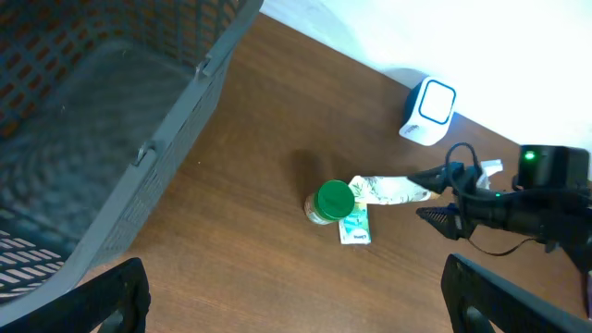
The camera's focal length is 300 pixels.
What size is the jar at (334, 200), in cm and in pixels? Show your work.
Physical size: about 9.4 cm
Endpoints: (310, 219), (350, 188)
Size in pixels = sqrt((350 - 310)^2 + (219 - 188)^2) = 51 px
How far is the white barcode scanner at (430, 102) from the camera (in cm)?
63.6
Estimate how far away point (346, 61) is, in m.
0.708
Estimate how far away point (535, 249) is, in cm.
68.5
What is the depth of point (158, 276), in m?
0.474
